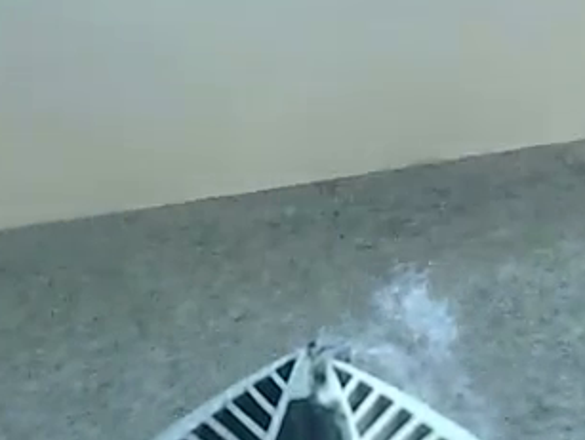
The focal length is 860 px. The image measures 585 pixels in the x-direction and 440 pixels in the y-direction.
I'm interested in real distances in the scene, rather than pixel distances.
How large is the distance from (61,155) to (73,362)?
0.489 ft

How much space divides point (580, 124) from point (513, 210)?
8.5cm

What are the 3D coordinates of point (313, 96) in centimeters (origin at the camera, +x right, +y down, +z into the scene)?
(1.2, -7.2, 50.0)

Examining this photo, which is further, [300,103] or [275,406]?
[300,103]

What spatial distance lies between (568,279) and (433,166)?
0.443 feet

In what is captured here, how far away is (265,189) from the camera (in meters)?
0.53

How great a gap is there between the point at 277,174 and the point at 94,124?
0.362 feet

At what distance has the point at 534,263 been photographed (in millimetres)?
418

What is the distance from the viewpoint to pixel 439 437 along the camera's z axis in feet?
0.35

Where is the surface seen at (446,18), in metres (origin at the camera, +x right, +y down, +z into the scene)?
(0.085, -0.112, 0.471)

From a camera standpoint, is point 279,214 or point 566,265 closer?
point 566,265

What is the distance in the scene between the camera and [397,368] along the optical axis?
1.238 ft

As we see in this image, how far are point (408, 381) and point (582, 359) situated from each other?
0.07 meters

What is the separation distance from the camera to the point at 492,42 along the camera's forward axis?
47.8cm

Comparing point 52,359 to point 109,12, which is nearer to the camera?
point 52,359

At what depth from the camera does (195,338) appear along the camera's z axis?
1.394 ft

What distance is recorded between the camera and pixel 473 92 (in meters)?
0.49

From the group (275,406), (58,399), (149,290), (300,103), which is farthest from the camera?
(300,103)

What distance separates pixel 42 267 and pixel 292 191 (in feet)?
0.49

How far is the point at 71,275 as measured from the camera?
49.5 cm

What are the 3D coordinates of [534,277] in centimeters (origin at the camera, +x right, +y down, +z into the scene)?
(11.8, 2.8, 40.9)

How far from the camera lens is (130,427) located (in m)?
0.38

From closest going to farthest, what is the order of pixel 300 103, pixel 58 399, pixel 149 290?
pixel 58 399, pixel 149 290, pixel 300 103
